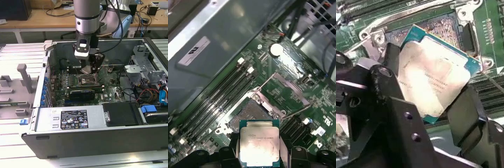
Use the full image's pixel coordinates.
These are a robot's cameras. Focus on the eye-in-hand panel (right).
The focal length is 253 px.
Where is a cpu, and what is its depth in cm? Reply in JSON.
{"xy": [431, 75], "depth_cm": 14.8}
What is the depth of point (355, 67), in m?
0.120
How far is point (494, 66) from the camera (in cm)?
22.5
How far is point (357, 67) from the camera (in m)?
0.121
